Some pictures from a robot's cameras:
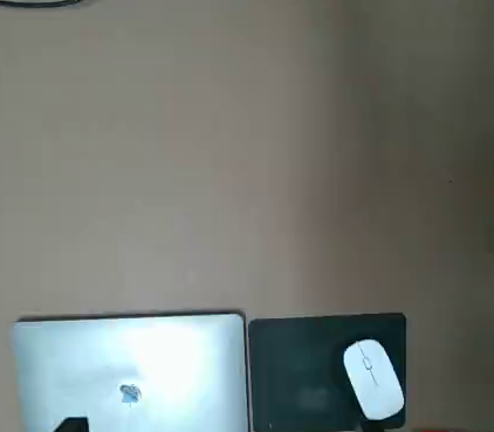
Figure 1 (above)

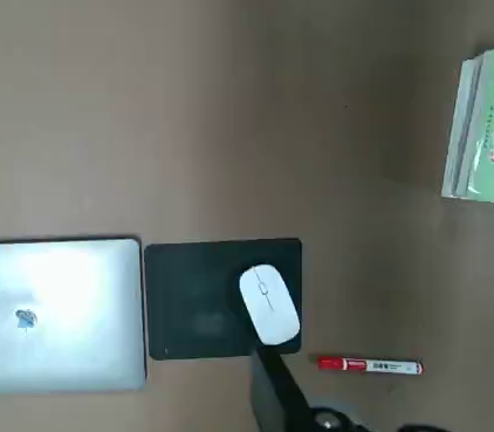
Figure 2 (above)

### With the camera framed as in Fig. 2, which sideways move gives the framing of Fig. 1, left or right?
left

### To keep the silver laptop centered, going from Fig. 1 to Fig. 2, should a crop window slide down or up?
up

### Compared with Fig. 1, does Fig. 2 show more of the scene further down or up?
down

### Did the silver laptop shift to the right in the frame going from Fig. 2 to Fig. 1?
yes

